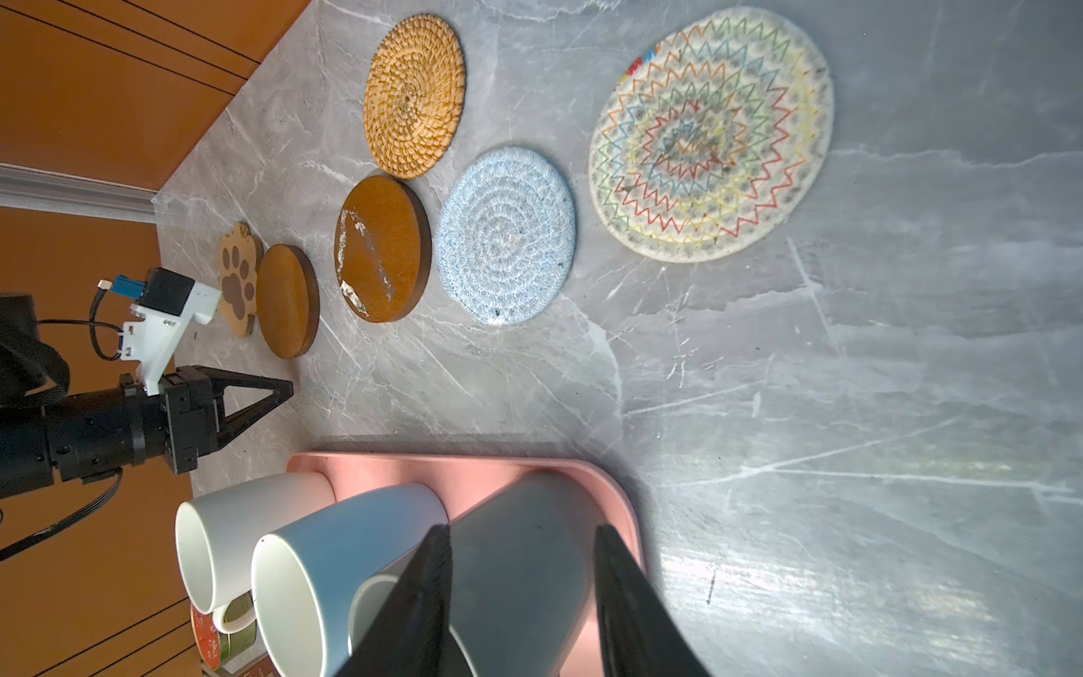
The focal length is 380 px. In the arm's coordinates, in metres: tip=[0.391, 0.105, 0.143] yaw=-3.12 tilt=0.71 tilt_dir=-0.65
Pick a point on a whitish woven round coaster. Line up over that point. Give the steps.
Whitish woven round coaster: pixel (712, 132)
Where the gripper would land: (659, 417)
Offset right in the picture ≈ 0.025 m
Offset up in the picture ≈ 0.129 m
Picture right, in the arm's axes = (cos(yaw), sin(yaw)) = (cos(-3.12), sin(-3.12)) = (-1.000, -0.022)
Picture up, in the arm's axes = (-sin(yaw), cos(yaw)) = (0.022, -1.000)
Move = offset right × picture right + offset up × picture up = 0.025 × (-1.000, -0.022) + 0.129 × (0.022, -1.000) = (-0.022, -0.130) m
New position = tip + move = (0.391, 0.105) + (-0.022, -0.130) = (0.369, -0.025) m
Length of the move = √((-0.022)² + (-0.130)²) = 0.132 m
Already lined up (within 0.02 m)? 0.132 ≥ 0.02, so no
